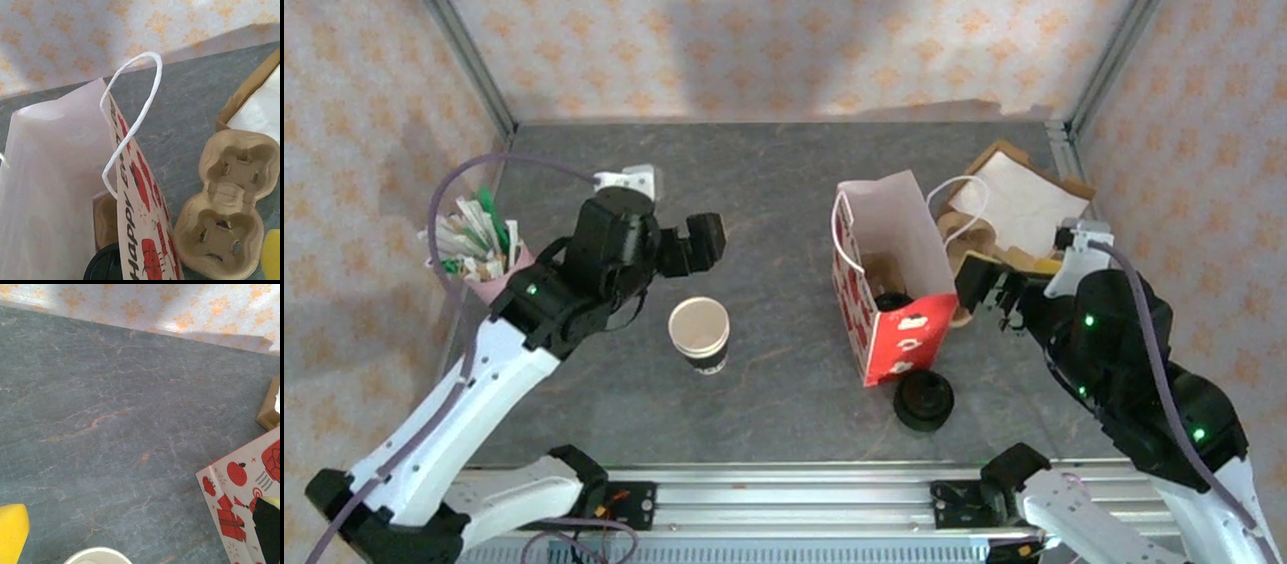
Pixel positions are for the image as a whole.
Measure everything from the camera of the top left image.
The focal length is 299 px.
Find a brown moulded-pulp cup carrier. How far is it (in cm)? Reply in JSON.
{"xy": [230, 210], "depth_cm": 40.0}
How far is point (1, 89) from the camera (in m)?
0.883
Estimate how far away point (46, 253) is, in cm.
31.1
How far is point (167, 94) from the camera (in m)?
0.651
